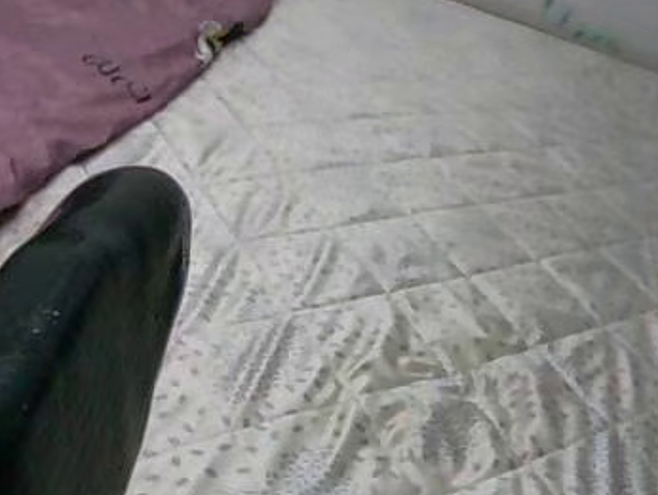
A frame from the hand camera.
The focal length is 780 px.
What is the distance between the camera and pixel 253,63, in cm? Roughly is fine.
Pixel 253,63 has a depth from the camera of 97cm.
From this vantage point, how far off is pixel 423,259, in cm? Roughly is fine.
From the viewpoint of this photo, pixel 423,259 is 74cm away.
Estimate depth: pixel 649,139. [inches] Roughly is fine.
The z-distance from the camera to pixel 649,139 is 42in.
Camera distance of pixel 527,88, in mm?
From the viewpoint of this photo, pixel 527,88 is 1115mm away.
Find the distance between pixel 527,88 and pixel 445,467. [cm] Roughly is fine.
Taking depth into account, pixel 527,88 and pixel 445,467 are 71cm apart.
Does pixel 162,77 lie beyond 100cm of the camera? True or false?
false
